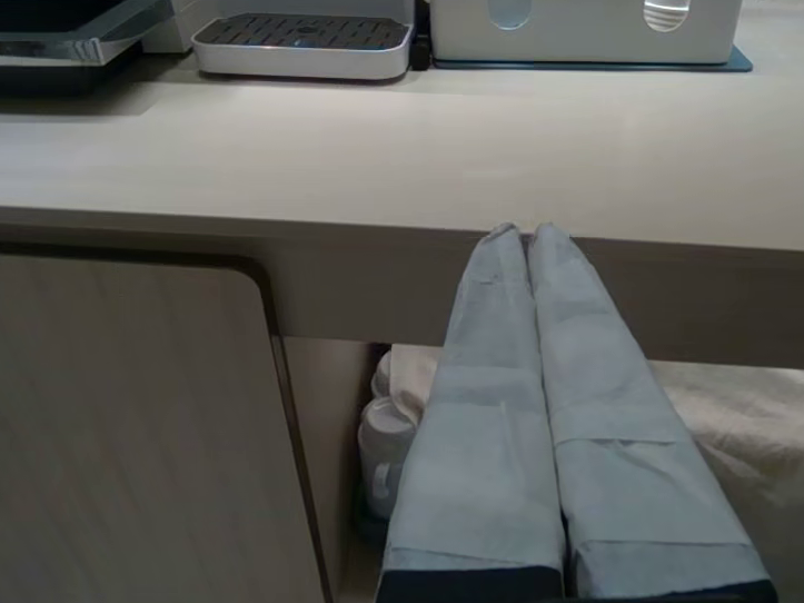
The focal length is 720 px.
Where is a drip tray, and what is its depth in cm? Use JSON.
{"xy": [311, 46], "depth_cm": 62.5}
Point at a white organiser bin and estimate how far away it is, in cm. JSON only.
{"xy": [583, 27], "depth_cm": 65.1}
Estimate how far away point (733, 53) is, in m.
0.70
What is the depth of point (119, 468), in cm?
61.9
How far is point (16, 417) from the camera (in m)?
0.59
